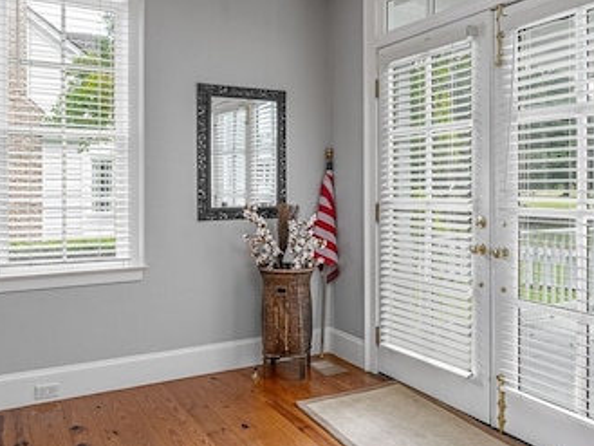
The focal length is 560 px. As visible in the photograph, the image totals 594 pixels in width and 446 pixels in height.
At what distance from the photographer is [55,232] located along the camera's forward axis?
10.9 ft

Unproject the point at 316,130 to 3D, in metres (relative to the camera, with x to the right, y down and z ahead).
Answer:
(0.15, -0.70, 4.19)

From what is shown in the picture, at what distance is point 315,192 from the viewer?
4.22 meters

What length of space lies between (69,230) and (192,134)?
98cm

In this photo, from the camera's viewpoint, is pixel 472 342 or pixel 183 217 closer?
pixel 472 342

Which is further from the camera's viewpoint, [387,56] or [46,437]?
[387,56]

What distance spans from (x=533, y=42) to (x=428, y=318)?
1641 mm

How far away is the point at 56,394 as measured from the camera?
335cm

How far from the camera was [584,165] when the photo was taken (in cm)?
242

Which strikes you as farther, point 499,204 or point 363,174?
point 363,174

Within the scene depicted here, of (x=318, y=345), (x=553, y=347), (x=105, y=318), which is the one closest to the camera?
(x=553, y=347)

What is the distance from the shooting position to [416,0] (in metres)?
3.42

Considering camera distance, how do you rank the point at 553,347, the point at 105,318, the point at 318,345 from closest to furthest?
the point at 553,347 → the point at 105,318 → the point at 318,345

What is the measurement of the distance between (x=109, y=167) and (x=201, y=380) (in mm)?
1509

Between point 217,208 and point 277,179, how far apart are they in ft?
1.64

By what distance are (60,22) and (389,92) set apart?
6.82 feet

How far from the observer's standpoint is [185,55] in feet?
12.0

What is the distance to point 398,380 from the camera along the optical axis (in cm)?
365

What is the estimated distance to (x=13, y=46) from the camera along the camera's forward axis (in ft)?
10.3

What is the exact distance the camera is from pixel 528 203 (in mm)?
2703

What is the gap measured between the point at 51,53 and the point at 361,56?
6.55 ft

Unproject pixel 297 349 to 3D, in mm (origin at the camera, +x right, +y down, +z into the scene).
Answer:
(-1, 830, 3735)

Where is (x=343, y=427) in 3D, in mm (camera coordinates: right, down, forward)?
(247, 1072, 3002)
